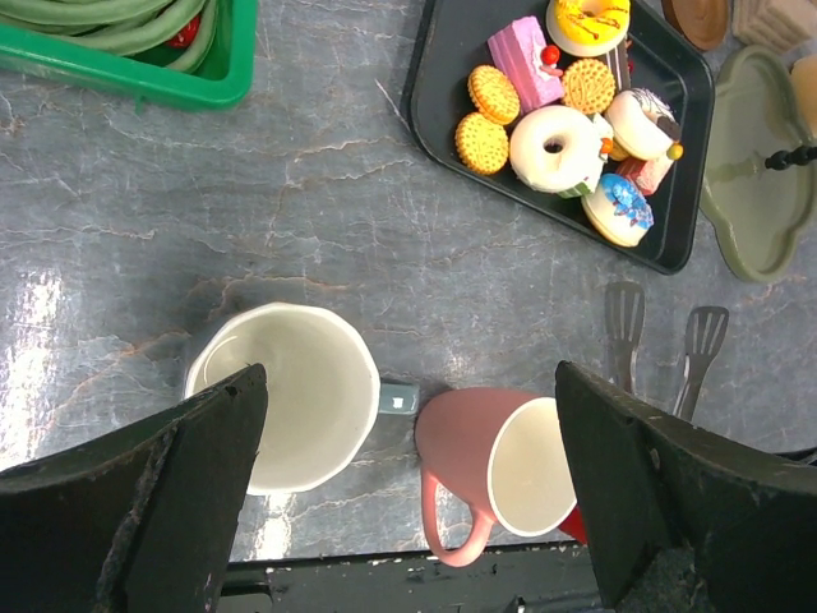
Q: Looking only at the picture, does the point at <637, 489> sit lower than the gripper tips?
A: yes
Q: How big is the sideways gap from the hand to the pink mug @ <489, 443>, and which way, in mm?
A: right: 44
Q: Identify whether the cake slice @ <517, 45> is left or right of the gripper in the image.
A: right
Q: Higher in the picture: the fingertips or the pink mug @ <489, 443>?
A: the fingertips
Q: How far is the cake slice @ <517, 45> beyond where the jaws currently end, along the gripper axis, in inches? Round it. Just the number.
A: 13
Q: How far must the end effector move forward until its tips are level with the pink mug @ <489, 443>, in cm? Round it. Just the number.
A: 4
